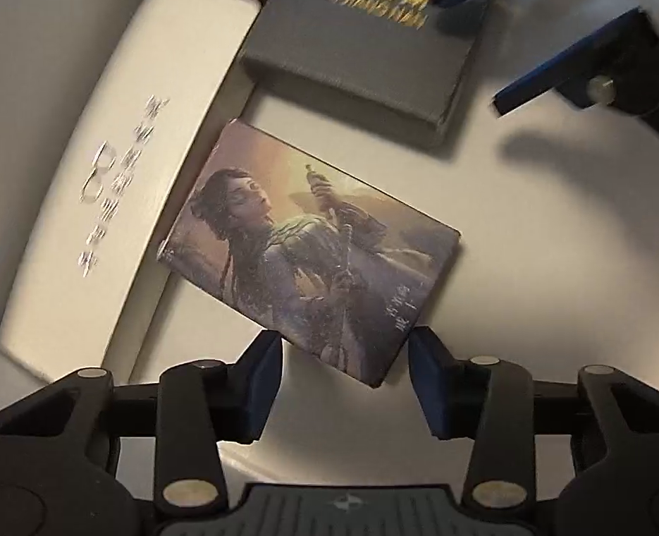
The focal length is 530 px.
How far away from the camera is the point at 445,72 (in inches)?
6.31

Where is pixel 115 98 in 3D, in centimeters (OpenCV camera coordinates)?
(-8.0, -6.1, 17.6)

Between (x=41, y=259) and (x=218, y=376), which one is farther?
(x=41, y=259)

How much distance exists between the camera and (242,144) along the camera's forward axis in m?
0.165

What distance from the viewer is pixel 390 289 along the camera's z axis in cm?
15.4

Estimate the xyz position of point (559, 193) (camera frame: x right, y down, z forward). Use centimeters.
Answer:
(8.5, -2.6, 18.1)

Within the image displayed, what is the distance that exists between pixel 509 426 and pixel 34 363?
0.543ft

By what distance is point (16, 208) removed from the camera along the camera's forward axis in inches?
6.84

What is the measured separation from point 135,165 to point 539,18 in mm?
164

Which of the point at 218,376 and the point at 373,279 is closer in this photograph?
the point at 218,376

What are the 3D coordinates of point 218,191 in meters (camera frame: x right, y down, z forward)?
(-0.035, -0.024, 0.164)

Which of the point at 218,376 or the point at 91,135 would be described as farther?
the point at 91,135

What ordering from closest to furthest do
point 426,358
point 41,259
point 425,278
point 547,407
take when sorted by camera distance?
1. point 547,407
2. point 426,358
3. point 425,278
4. point 41,259

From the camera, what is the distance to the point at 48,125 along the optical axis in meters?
0.172

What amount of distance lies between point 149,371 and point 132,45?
12.5cm

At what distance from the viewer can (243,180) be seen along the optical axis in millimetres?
162

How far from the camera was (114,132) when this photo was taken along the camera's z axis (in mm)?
175

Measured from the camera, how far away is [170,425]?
80 mm

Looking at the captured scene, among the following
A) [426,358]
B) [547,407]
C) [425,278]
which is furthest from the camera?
[425,278]

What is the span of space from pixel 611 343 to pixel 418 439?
8.0cm

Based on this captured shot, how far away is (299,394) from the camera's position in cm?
18.8

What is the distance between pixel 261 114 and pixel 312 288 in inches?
2.94

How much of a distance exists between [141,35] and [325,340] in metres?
0.132
